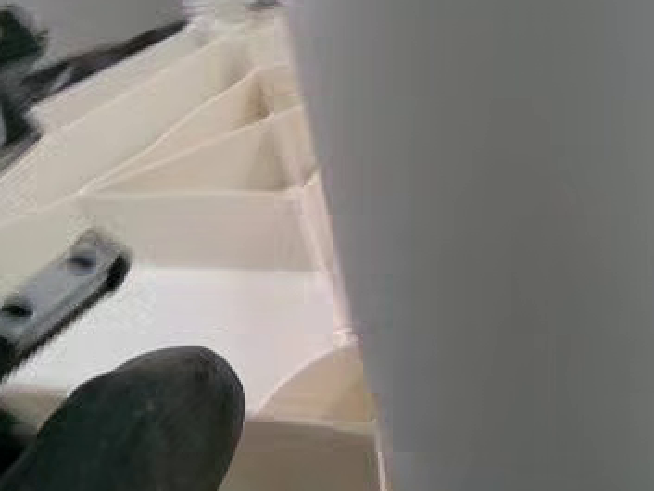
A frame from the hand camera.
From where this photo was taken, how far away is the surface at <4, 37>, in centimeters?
Roughly 10.8 cm.
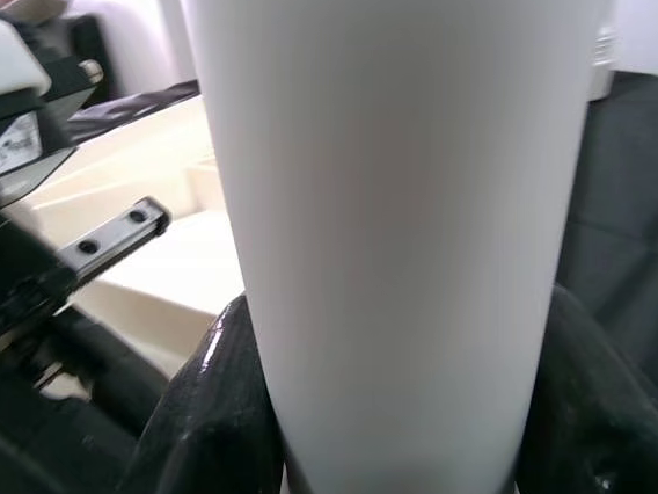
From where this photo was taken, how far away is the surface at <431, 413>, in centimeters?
Roughly 5.4 cm.
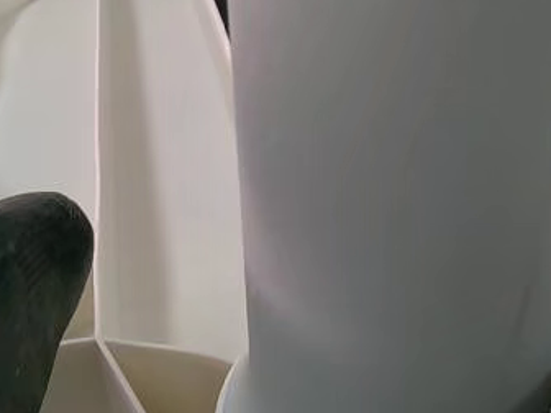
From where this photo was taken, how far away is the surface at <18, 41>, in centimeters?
Roughly 30.3 cm.
